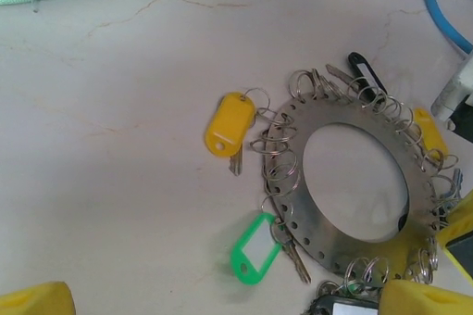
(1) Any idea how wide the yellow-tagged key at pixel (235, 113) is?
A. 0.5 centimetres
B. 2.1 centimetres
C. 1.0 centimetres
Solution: B. 2.1 centimetres
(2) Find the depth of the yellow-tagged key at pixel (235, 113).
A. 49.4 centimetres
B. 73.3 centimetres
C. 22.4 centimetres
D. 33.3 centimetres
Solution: C. 22.4 centimetres
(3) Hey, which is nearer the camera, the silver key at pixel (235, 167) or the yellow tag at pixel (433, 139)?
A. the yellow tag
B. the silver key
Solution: B. the silver key
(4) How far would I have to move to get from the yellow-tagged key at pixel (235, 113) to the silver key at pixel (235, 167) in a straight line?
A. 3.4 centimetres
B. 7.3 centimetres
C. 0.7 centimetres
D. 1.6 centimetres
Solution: A. 3.4 centimetres
